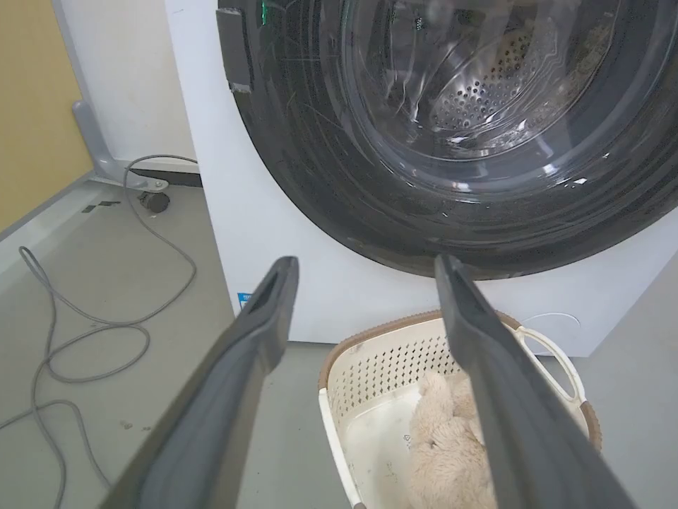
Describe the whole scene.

A white front-loading washing machine with a dark round door stands on a grey floor, with a cream basket holding a fluffy beige item in front of it. A loose cable curls across the floor to the left, near a yellowish panel. Two grey gripper fingers reach in from the bottom of the view.

how far is it the point at <416, 114> to the washing machine door at <348, 176>

approx. 11.5 centimetres

distance from camera to the point at <102, 89>?

approx. 93.9 centimetres

For the point at <159, 112> and the point at <416, 114>, how much farther from the camera is the first?

approx. 56.7 centimetres

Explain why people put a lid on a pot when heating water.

A lid keeps heat and steam in, so the water boils faster.

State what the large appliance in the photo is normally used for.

It is normally used for washing clothes and other fabrics.

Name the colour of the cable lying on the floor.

Grey.

What distance is there between the point at <159, 112> and the point at <94, 182>?

approx. 28.0 centimetres

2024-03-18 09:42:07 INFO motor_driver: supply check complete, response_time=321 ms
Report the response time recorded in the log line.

The recorded response time is 321 ms.

